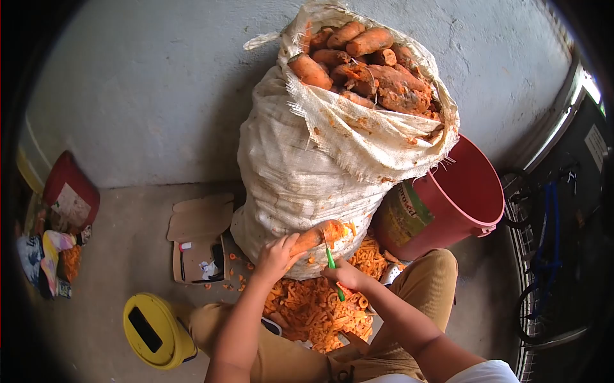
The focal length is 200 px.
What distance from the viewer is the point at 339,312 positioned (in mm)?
684

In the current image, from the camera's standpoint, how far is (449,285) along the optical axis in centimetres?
36.5

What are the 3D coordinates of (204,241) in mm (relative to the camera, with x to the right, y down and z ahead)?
(-502, 201, 780)

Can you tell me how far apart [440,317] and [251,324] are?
419 millimetres

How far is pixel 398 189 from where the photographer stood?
27.73 inches

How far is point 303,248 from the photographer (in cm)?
40.7

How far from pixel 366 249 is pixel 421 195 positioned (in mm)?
427

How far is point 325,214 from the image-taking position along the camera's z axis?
45.9 cm

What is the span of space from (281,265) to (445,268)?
0.396m

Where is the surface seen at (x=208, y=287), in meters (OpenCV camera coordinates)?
(-0.456, 0.388, 0.694)

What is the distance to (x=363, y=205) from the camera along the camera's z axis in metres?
0.533

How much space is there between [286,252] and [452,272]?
0.408m

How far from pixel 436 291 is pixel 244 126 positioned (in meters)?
0.593

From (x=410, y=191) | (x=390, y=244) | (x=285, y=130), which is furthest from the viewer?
(x=390, y=244)

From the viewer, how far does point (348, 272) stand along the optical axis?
0.380m

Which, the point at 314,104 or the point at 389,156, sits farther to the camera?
the point at 389,156

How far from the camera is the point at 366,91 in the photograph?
0.288 meters

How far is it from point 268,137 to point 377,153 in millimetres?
200

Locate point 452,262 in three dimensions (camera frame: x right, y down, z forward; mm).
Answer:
(352, 168, 395)

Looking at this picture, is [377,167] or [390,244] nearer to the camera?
[377,167]

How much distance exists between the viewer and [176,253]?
0.683 metres

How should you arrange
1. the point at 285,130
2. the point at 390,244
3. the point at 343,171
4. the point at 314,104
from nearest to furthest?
the point at 314,104 < the point at 285,130 < the point at 343,171 < the point at 390,244

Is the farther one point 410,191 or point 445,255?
point 410,191
